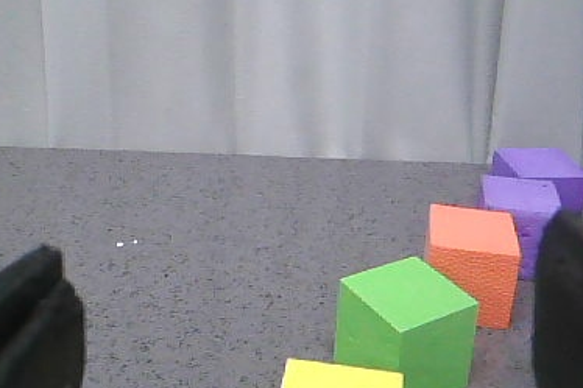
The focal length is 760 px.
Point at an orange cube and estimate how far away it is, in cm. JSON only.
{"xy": [471, 246], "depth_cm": 51.6}
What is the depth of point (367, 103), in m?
0.775
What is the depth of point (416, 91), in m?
0.769
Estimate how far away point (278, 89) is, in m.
0.767
